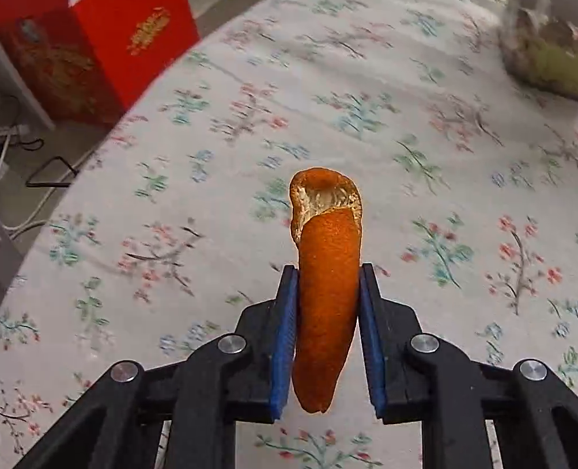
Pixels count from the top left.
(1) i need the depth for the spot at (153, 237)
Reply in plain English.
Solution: From the look of it, the spot at (153, 237) is 0.202 m from the camera.
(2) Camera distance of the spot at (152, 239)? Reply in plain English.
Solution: Measured from the camera, the spot at (152, 239) is 0.201 m away.
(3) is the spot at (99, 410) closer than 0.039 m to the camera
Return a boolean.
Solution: False
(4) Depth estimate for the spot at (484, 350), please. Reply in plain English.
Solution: Looking through the camera, the spot at (484, 350) is about 0.156 m away.
